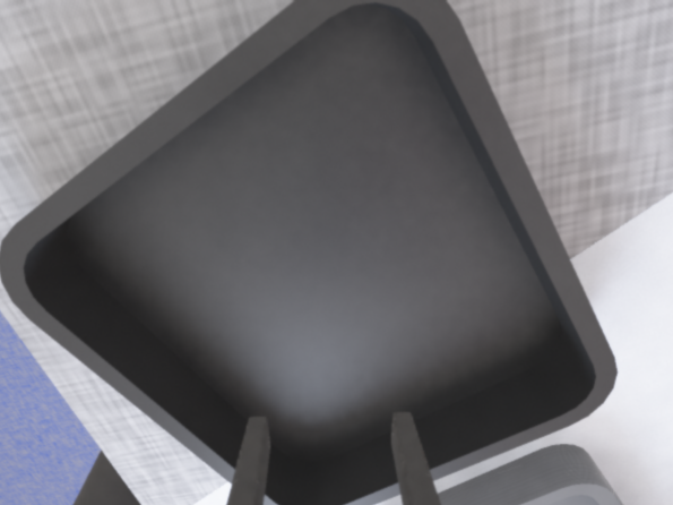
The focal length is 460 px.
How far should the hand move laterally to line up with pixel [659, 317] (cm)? 12.6 centimetres right
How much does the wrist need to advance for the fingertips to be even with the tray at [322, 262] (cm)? 5.6 centimetres
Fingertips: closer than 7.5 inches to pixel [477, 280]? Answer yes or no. yes
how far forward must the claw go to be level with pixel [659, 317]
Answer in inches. 2.3 inches
